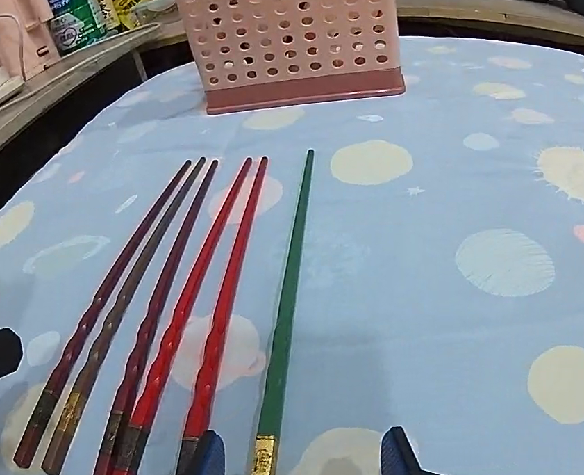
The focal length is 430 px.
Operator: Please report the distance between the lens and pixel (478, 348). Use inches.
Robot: Approximately 6.1 inches.
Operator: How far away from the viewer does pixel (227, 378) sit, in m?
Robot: Roughly 0.167 metres from the viewpoint.
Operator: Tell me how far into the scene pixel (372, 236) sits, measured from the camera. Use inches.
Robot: Close to 8.5 inches.
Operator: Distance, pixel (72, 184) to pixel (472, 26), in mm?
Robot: I'd say 579 millimetres.
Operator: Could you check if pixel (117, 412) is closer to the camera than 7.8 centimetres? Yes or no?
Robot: No
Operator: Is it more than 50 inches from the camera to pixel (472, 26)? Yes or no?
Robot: No
